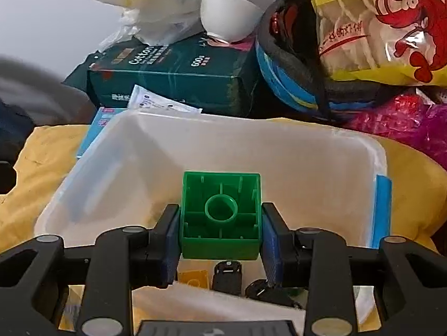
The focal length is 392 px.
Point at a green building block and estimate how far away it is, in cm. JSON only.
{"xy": [220, 216], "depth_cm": 13.1}
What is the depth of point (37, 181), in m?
0.502
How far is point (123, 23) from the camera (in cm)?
56.5
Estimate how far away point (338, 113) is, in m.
0.517
